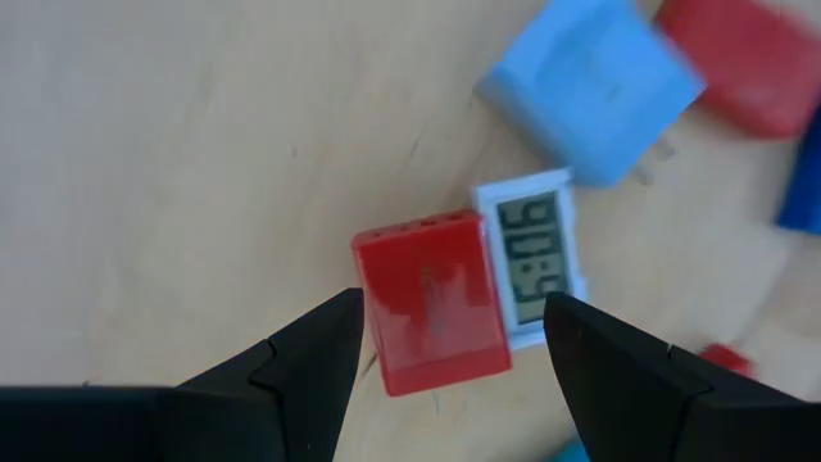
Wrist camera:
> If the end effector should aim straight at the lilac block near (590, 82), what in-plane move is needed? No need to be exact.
Right: 45 millimetres; up: 56 millimetres.
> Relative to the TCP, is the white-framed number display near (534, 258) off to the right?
Yes.
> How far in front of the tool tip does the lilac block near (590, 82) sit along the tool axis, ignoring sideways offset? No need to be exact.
41 millimetres.
